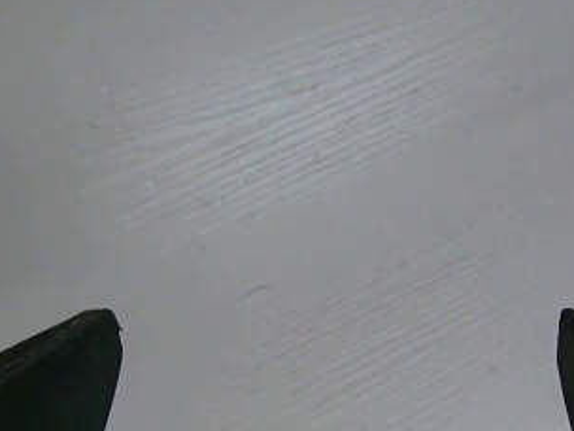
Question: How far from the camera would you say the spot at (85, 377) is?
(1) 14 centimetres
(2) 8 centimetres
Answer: (1) 14 centimetres

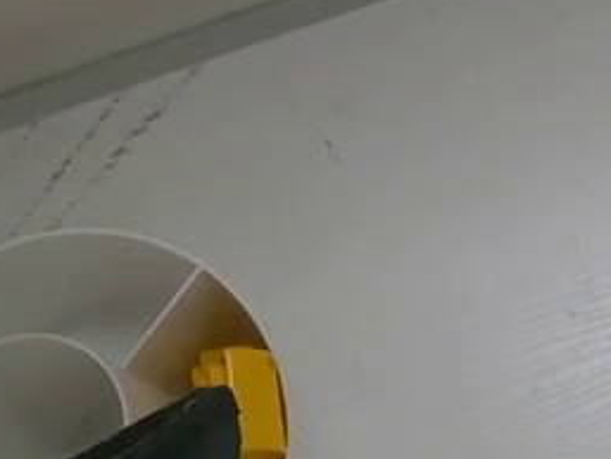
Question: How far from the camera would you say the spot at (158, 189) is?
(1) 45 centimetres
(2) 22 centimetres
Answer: (1) 45 centimetres

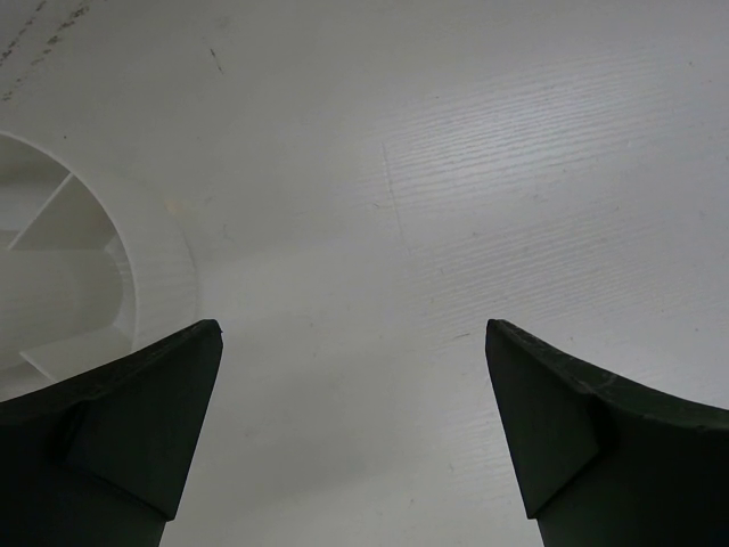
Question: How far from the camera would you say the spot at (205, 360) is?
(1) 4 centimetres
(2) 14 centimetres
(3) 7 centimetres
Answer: (2) 14 centimetres

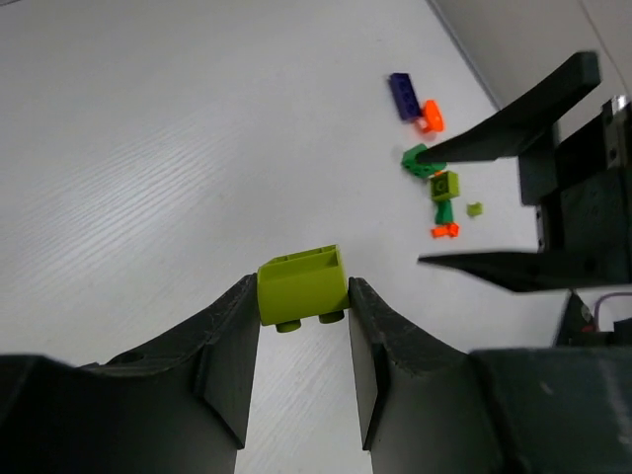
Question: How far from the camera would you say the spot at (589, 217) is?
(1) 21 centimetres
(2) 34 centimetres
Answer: (1) 21 centimetres

